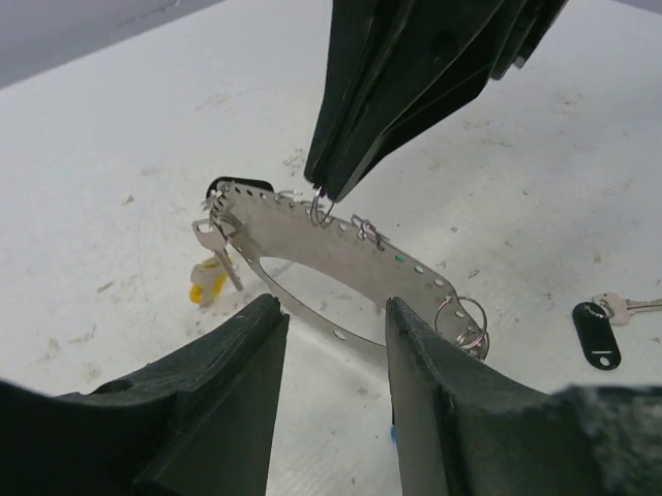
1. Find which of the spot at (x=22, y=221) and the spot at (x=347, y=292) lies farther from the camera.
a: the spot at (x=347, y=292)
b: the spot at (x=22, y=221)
b: the spot at (x=22, y=221)
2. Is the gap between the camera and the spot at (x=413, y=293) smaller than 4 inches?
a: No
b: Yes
a: No
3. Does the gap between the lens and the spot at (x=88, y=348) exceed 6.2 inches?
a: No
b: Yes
b: Yes
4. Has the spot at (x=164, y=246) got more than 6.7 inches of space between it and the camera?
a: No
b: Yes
b: Yes
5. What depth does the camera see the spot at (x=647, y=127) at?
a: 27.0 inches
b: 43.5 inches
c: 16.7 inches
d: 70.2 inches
c: 16.7 inches
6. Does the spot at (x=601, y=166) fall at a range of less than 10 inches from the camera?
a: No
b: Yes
a: No
